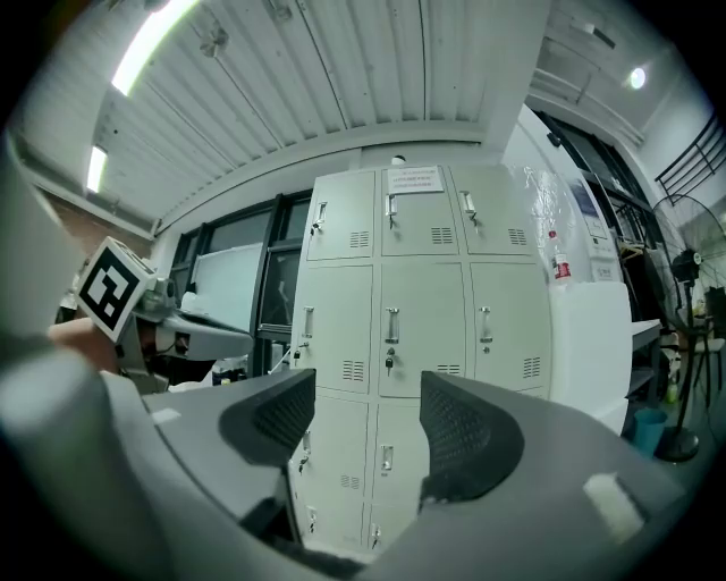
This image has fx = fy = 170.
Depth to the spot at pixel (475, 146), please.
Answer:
The camera is 43.3 inches from the spot at pixel (475, 146).
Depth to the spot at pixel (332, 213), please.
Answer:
The camera is 25.7 inches from the spot at pixel (332, 213).
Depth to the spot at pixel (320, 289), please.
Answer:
The camera is 23.1 inches from the spot at pixel (320, 289).
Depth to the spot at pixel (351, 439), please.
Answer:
The camera is 17.7 inches from the spot at pixel (351, 439).
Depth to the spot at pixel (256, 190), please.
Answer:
The camera is 66.2 inches from the spot at pixel (256, 190).
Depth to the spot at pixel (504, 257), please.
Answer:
The camera is 18.8 inches from the spot at pixel (504, 257).
